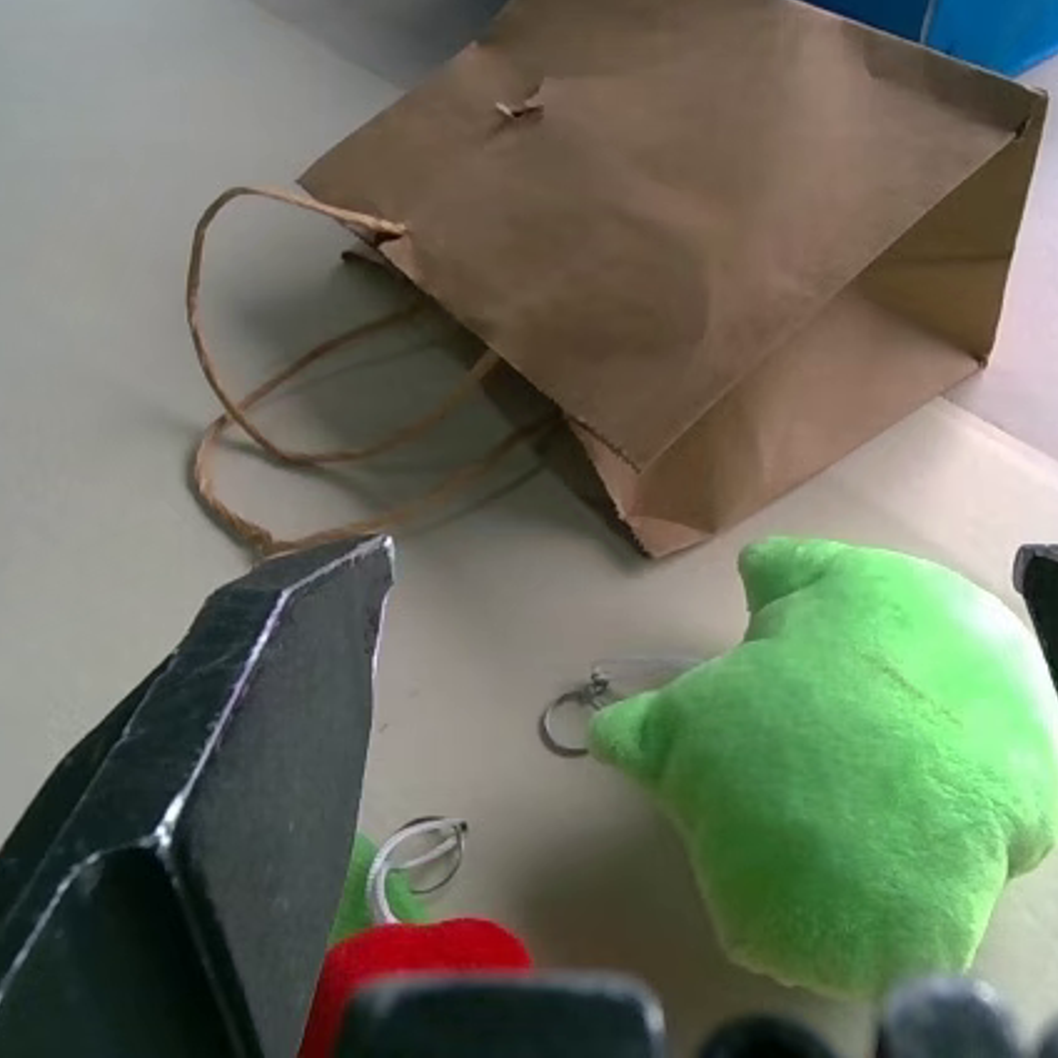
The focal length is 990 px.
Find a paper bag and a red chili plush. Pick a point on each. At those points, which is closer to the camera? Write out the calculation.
Paper bag: at (719, 208), depth: about 27.7 cm
Red chili plush: at (462, 944), depth: about 17.0 cm
Compare the depths: 17.0 < 27.7
Closer to the camera: red chili plush
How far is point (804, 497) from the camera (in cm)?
28.8
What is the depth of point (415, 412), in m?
0.318
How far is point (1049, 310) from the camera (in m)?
0.350
